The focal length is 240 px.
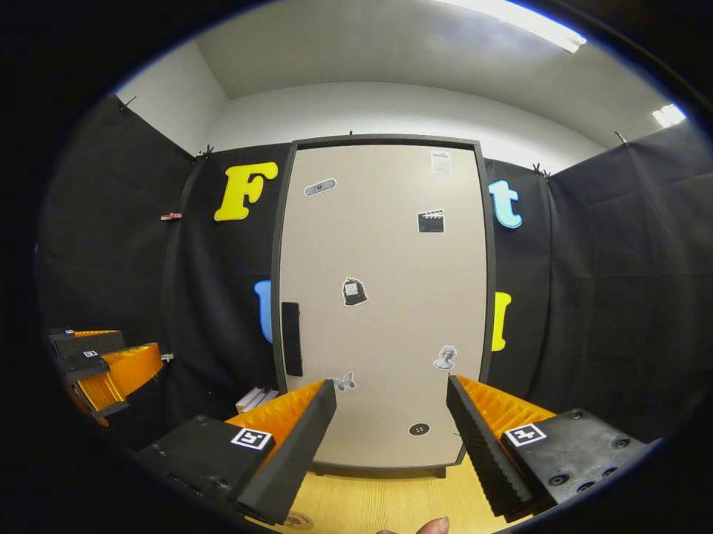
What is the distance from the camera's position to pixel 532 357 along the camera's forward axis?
0.842 metres

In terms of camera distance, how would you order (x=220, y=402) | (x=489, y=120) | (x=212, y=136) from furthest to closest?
(x=489, y=120)
(x=212, y=136)
(x=220, y=402)

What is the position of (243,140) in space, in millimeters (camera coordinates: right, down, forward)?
(-589, -715, 939)

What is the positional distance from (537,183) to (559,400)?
1.201 metres

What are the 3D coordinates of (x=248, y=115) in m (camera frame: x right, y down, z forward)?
(-0.632, -0.941, 0.952)

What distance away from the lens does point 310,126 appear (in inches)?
40.72

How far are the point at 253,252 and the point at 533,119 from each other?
2043 millimetres

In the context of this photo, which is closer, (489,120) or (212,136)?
(212,136)

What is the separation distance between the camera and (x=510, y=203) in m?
0.830

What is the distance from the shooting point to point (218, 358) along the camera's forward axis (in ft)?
2.569

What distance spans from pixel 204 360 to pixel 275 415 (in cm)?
94.9

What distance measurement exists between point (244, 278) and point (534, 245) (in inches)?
48.53

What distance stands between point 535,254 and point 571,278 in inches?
8.70

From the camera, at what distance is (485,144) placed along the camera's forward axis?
1120 millimetres

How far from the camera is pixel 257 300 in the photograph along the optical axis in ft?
2.837

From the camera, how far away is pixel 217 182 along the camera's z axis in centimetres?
85.6

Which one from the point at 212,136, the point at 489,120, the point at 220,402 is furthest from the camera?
the point at 489,120

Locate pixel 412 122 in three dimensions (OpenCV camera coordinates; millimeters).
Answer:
(305, -1005, 1162)

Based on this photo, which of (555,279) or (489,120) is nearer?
(555,279)

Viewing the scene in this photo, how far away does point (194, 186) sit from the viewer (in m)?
0.846

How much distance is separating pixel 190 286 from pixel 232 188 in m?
0.487

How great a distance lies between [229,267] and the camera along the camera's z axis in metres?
0.840

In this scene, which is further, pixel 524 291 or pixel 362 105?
pixel 362 105
